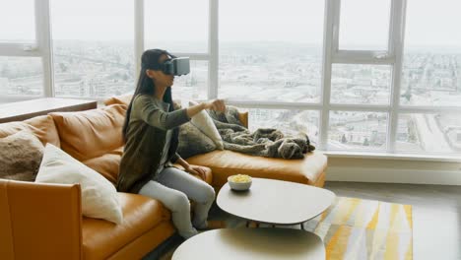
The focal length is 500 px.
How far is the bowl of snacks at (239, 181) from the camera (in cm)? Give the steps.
Opposite edges: (227, 182), (252, 182)
Actual span ≈ 14.6 cm
Apparent span = 252 − 227 = 25 px
Distance from the camera = focal length × actual span ÷ apparent span = 500 × 14.6 ÷ 25 = 292.0 cm
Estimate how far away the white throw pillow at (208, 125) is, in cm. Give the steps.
Opposite edges: (189, 101), (222, 149)
Actual span ≈ 46.2 cm
Apparent span = √((222 − 189)² + (149 − 101)²) = 58 px
Distance from the camera = focal length × actual span ÷ apparent span = 500 × 46.2 ÷ 58 = 398.3 cm
